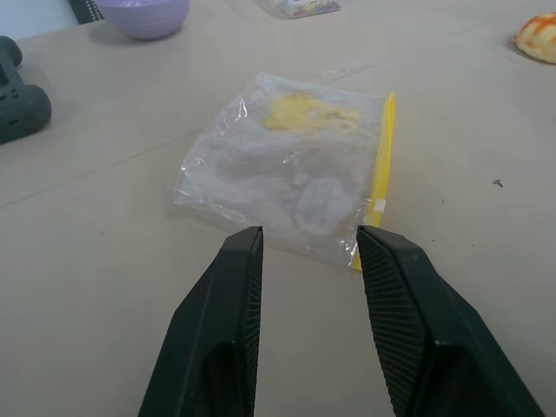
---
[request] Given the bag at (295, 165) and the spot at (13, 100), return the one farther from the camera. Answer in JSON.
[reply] {"estimate": "spot at (13, 100)"}
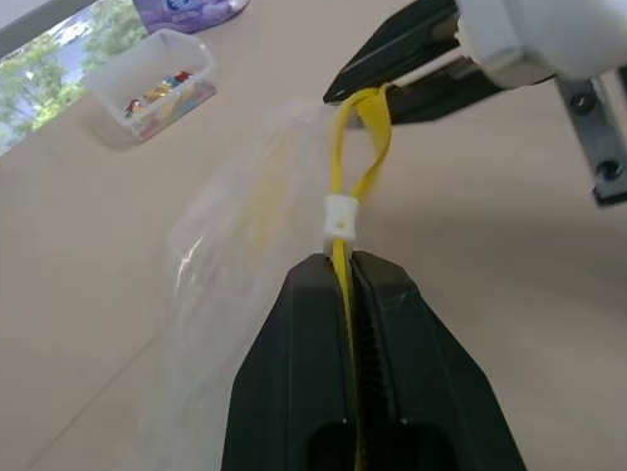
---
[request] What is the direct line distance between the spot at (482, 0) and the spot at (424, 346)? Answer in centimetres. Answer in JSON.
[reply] {"estimate_cm": 5.8}
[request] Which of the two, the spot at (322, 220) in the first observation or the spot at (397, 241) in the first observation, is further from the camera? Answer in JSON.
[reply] {"estimate": "spot at (322, 220) in the first observation"}
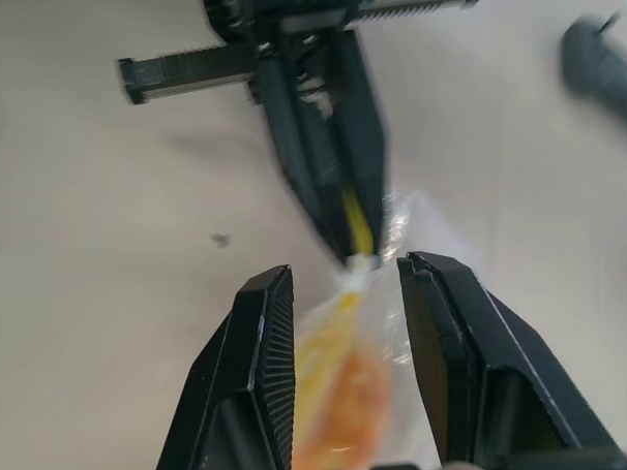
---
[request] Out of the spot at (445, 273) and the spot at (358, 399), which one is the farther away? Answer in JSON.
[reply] {"estimate": "spot at (358, 399)"}
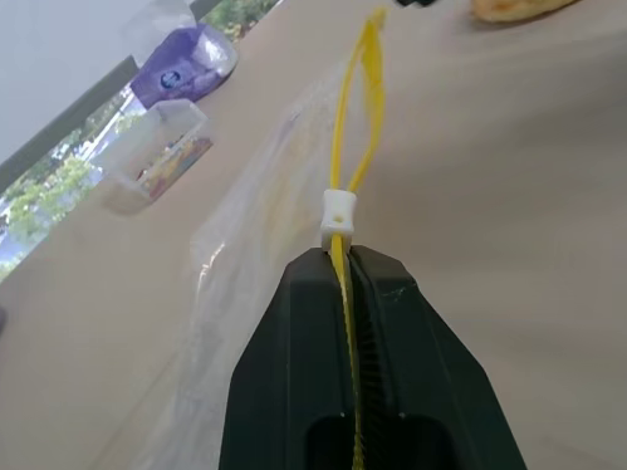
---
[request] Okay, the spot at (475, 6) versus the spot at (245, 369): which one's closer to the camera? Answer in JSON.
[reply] {"estimate": "spot at (245, 369)"}
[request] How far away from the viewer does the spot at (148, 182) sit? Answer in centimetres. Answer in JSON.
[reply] {"estimate_cm": 41.4}
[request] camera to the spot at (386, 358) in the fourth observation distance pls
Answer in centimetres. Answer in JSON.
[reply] {"estimate_cm": 6.5}
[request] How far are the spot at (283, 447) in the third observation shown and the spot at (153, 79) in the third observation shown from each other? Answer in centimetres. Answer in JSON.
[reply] {"estimate_cm": 12.5}
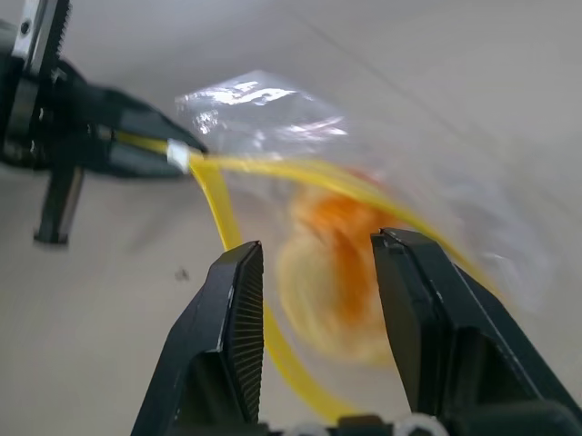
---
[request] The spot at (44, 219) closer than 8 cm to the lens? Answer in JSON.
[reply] {"estimate": false}
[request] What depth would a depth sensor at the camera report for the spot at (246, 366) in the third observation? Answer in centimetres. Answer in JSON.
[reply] {"estimate_cm": 6.4}
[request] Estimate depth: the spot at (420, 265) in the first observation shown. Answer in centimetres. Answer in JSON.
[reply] {"estimate_cm": 7.1}
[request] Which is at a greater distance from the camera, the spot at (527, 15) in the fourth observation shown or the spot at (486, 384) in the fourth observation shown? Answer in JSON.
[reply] {"estimate": "spot at (527, 15) in the fourth observation shown"}
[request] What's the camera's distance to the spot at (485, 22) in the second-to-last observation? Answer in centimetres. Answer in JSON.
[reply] {"estimate_cm": 29.8}
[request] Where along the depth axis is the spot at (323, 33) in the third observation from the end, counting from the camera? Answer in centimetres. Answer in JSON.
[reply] {"estimate_cm": 13.7}
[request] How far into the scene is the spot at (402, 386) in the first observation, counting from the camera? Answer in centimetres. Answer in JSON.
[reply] {"estimate_cm": 6.7}
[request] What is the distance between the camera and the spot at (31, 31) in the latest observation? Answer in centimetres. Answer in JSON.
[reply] {"estimate_cm": 16.3}
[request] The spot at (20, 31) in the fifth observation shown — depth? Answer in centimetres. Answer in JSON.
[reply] {"estimate_cm": 16.5}
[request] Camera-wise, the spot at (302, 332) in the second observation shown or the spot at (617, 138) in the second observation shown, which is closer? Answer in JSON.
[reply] {"estimate": "spot at (302, 332) in the second observation shown"}
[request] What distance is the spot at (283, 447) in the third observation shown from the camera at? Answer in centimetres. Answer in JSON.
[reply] {"estimate_cm": 7.1}
